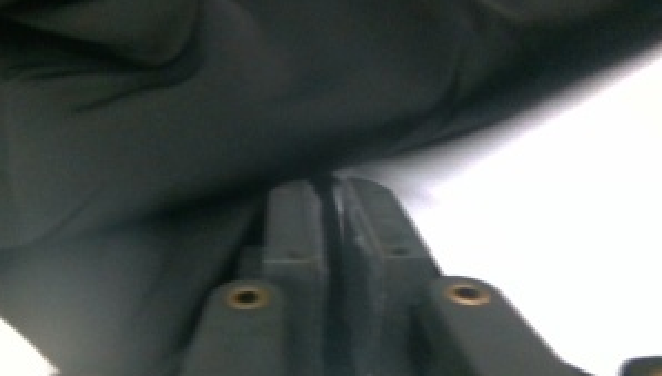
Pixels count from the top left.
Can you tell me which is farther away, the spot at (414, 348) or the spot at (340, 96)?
spot at (340, 96)
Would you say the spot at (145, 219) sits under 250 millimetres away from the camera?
Yes.
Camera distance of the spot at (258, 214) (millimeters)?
101
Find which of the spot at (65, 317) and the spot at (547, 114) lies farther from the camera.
spot at (547, 114)
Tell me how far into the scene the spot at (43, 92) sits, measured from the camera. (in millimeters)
119
